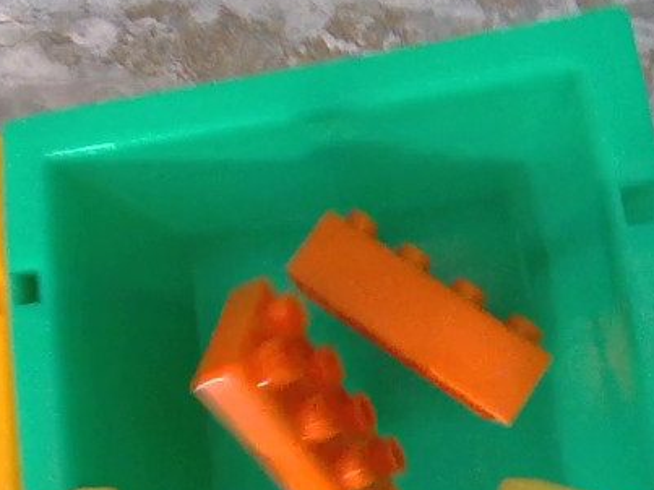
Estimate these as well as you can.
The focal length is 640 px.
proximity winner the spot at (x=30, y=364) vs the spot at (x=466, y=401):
The spot at (x=30, y=364)
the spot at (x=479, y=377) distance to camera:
0.15 metres
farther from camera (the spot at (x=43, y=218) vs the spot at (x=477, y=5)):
The spot at (x=477, y=5)
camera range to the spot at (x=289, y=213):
0.18 metres
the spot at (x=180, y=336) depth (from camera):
0.18 metres
